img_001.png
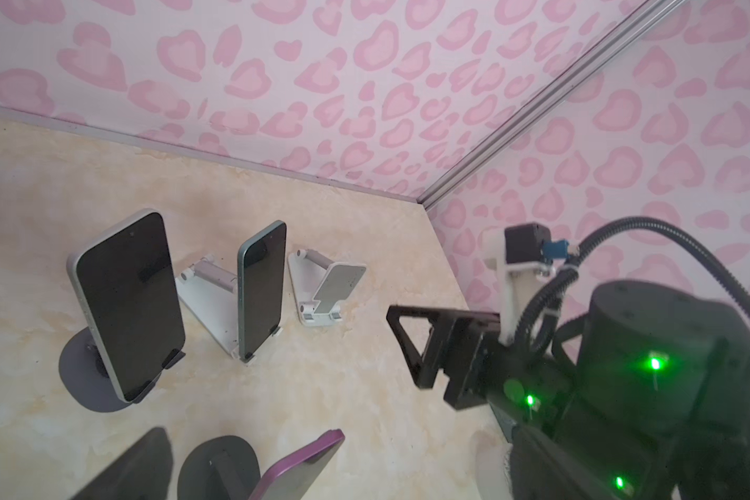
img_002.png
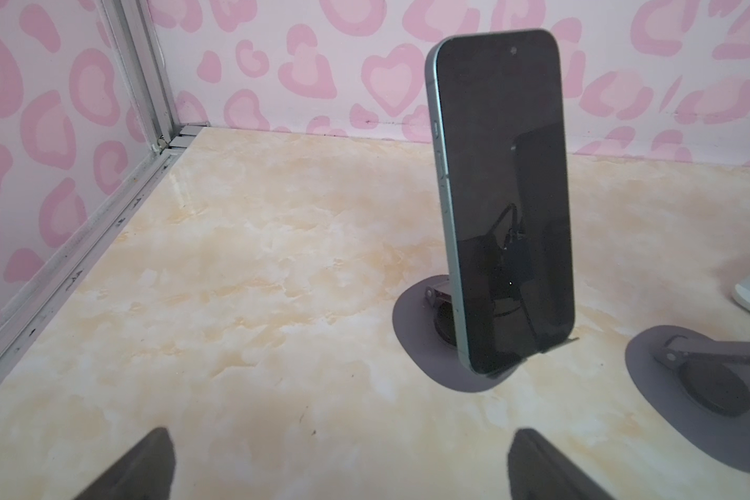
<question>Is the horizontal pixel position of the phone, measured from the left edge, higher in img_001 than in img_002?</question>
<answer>No</answer>
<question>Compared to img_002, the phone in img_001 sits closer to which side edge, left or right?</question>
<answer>Left</answer>
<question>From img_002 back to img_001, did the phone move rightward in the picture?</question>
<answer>No</answer>
